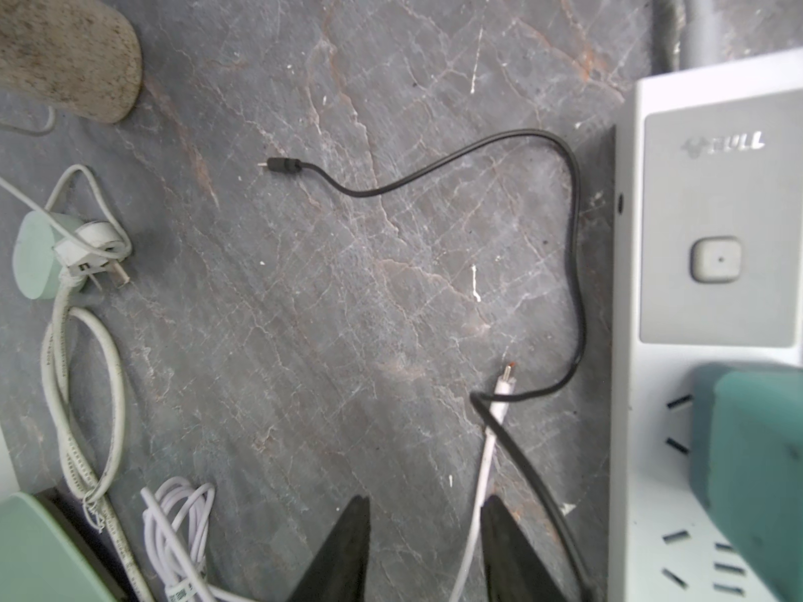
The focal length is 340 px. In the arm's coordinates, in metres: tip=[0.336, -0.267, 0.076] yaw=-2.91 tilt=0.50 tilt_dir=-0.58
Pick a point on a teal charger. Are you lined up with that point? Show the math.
Teal charger: pixel (801, 446)
Spot straight below the gripper: (477, 402)
Gap right in the image ≈ 0.077 m
Gap up in the image ≈ 0.029 m (as if seen from straight overhead; perspective puts the point's pixel below the landing spot)
Image right, in the arm's axes = (cos(yaw), sin(yaw)) = (cos(-2.91), sin(-2.91)) = (-0.973, -0.230)
Image up, in the arm's axes = (-sin(yaw), cos(yaw)) = (0.230, -0.973)
Move = gap right · image right + gap up · image up = 0.077 · (-0.973, -0.230) + 0.029 · (0.230, -0.973) = (-0.068, -0.046) m
New position = tip + move = (0.336, -0.267) + (-0.068, -0.046) = (0.268, -0.313) m
Distance to move = √((-0.068)² + (-0.046)²) = 0.082 m
Lined up (within 0.02 m)? 0.082 ≥ 0.02, so no
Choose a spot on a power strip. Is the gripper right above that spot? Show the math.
Power strip: pixel (714, 128)
Spot straight below the gripper: (477, 402)
Gap right in the image ≈ 0.073 m
Gap up in the image ≈ 0.097 m
Image right, in the arm's axes = (cos(yaw), sin(yaw)) = (cos(-2.91), sin(-2.91)) = (-0.973, -0.230)
Image up, in the arm's axes = (-sin(yaw), cos(yaw)) = (0.230, -0.973)
Move = gap right · image right + gap up · image up = 0.073 · (-0.973, -0.230) + 0.097 · (0.230, -0.973) = (-0.049, -0.111) m
New position = tip + move = (0.336, -0.267) + (-0.049, -0.111) = (0.287, -0.378) m
Distance to move = √((-0.049)² + (-0.111)²) = 0.121 m
Lined up (within 0.02 m)? 0.121 ≥ 0.02, so no
